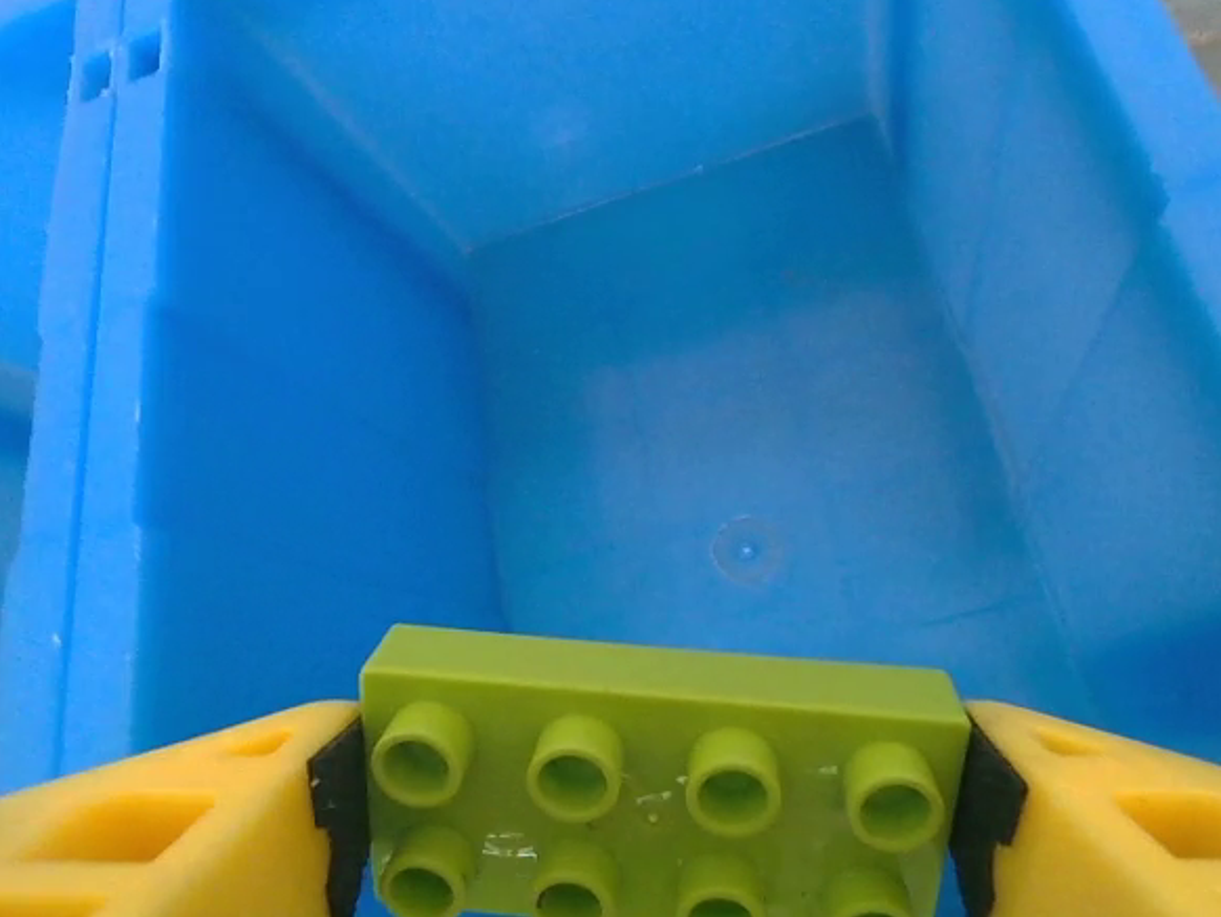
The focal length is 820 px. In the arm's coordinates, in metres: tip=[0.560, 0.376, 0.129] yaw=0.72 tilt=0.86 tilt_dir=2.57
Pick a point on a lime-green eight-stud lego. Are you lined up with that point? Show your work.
Lime-green eight-stud lego: at (661, 764)
Where the gripper would land, going straight down: (662, 740)
Gap right in the image ≈ 0.002 m
Gap up in the image ≈ -0.003 m
Image right, in the arm's axes = (cos(yaw), sin(yaw)) = (cos(0.72), sin(0.72)) = (0.752, 0.659)
Image up, in the arm's axes = (-sin(yaw), cos(yaw)) = (-0.659, 0.752)
Move = gap right × image right + gap up × image up = 0.002 × (0.752, 0.659) + (-0.003) × (-0.659, 0.752) = (0.003, -0.001) m
Goal = tip + move = (0.560, 0.376) + (0.003, -0.001) = (0.563, 0.375) m
Distance to move = √(0.003² + (-0.001)²) = 0.003 m
Lined up (within 0.02 m)? 0.003 < 0.02, so yes
